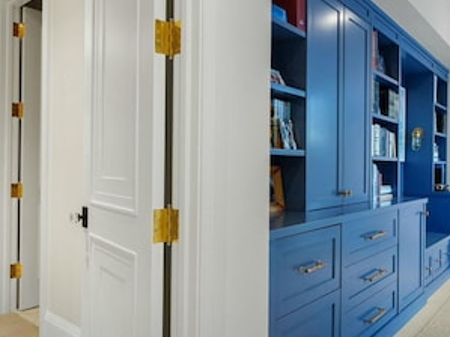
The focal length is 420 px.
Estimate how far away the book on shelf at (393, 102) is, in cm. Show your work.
Edge pixels: (394, 90), (393, 119)
Actual span: about 22.9 cm
Span in the image = sqrt((394 - 393)^2 + (119 - 90)^2) = 29 px
Depth = focal length * actual span / span in the image = 420 * 22.9 / 29 = 331.7 cm
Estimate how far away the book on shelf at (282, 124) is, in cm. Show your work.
Edge pixels: (283, 100), (284, 149)
Actual span: about 25.1 cm
Span in the image = sqrt((284 - 283)^2 + (149 - 100)^2) = 49 px
Depth = focal length * actual span / span in the image = 420 * 25.1 / 49 = 215.1 cm
